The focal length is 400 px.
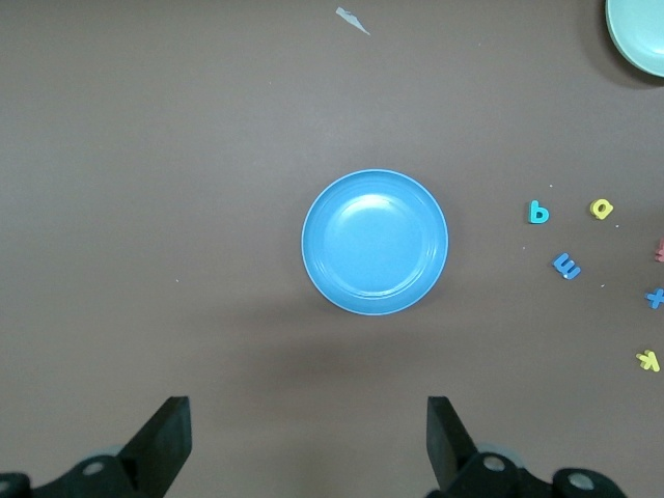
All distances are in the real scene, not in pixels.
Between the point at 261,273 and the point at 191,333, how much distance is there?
136 mm

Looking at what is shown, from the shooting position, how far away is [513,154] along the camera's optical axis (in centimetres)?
55.1

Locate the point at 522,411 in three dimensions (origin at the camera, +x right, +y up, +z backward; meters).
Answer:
(0.280, -0.236, -0.596)

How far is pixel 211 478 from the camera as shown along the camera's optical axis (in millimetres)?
607

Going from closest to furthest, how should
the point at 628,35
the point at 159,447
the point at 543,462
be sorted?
1. the point at 159,447
2. the point at 628,35
3. the point at 543,462

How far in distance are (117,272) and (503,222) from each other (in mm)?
549

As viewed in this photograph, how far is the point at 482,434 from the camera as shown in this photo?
1.970ft

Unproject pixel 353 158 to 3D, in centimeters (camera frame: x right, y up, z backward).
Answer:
(2.5, 13.0, -55.0)

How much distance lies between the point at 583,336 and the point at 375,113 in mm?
440

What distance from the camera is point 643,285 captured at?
57.5cm

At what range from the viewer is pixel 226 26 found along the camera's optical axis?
0.53 meters

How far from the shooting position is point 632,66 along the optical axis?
538 mm

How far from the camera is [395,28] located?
52.9 cm

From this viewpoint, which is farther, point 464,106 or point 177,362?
point 177,362

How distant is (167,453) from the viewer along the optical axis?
0.13m

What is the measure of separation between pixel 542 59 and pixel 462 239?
0.26m

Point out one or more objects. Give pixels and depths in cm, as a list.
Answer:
- blue plate (375, 242): 55.7 cm
